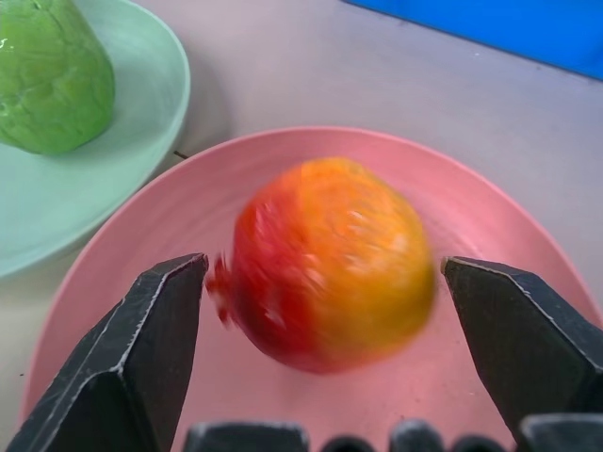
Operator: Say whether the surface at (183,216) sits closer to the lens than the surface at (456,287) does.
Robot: nope
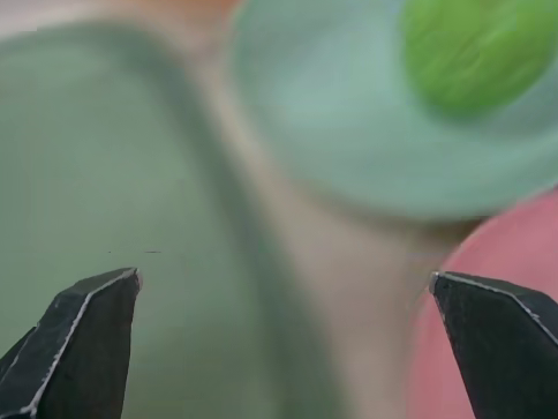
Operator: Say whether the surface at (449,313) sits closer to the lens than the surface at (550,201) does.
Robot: yep
